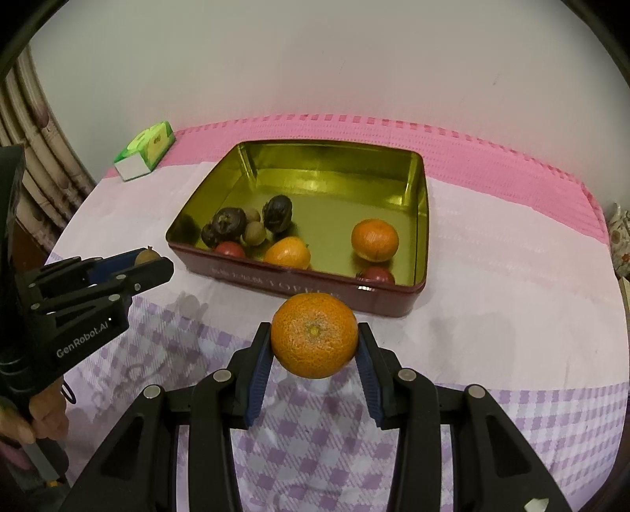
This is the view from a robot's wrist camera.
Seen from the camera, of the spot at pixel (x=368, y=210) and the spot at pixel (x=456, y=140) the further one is the spot at pixel (x=456, y=140).
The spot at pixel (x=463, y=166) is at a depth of 29 cm.
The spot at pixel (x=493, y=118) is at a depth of 28 cm.
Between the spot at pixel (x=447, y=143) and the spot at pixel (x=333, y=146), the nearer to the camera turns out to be the spot at pixel (x=333, y=146).
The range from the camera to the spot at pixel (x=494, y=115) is 27 cm.
